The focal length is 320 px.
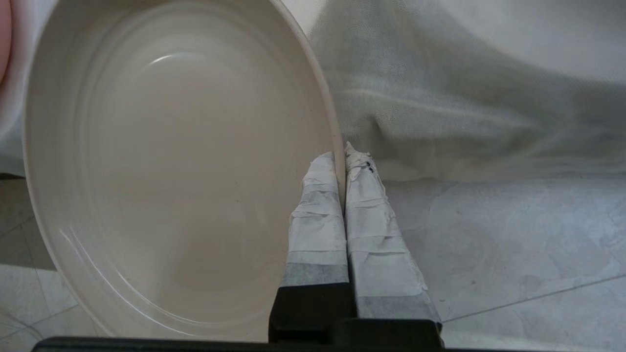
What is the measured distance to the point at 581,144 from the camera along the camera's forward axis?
7.21 inches

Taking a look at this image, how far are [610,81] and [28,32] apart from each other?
1.308 feet

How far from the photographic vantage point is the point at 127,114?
0.609 feet

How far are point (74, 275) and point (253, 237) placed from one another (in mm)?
111

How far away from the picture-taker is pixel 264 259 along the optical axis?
0.169m

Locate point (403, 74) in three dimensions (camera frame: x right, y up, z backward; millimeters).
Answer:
(53, 62, -190)

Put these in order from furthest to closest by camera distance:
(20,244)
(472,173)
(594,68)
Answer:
(20,244) → (472,173) → (594,68)

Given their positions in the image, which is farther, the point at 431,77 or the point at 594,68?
the point at 431,77

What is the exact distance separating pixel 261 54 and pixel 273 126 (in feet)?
0.116

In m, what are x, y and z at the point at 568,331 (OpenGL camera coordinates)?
(0.447, -0.272, -0.555)

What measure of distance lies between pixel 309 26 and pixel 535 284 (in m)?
0.624

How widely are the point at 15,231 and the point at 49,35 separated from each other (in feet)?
4.442

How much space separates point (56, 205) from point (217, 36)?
141 mm

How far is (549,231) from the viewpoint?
0.557 metres

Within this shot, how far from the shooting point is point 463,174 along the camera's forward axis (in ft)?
0.797

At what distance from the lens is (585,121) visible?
163 mm

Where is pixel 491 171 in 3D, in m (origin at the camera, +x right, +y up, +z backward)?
(0.117, 0.004, -0.208)

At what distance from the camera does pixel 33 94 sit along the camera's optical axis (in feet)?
0.571

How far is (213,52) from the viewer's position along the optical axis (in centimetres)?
16.4

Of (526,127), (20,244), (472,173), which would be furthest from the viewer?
(20,244)

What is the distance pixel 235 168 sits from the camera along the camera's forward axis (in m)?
0.170

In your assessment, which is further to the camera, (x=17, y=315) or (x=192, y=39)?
(x=17, y=315)

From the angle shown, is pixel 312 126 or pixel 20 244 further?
pixel 20 244
